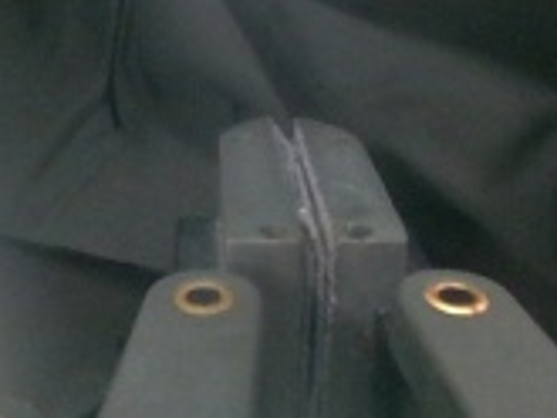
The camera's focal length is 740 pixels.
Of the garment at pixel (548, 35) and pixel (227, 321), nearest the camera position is pixel (227, 321).
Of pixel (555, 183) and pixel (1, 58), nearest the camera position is pixel (555, 183).
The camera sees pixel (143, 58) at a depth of 149 mm.
